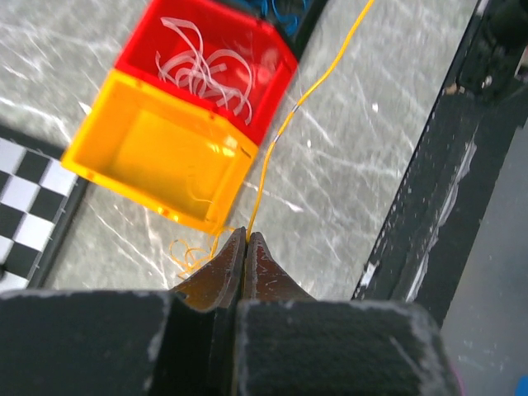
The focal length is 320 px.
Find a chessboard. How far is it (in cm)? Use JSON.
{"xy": [41, 194], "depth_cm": 38.8}
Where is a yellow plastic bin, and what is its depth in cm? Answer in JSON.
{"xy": [147, 144], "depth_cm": 42.0}
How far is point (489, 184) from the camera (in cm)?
43.3
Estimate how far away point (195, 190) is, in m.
0.417
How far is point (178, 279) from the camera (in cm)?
40.5
